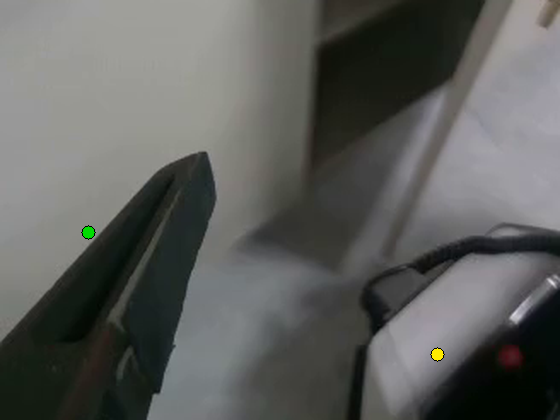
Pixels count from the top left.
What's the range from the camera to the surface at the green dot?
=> 22.0 inches
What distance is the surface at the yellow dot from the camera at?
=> 23.2 inches
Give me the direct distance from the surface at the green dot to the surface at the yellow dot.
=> 14.7 inches
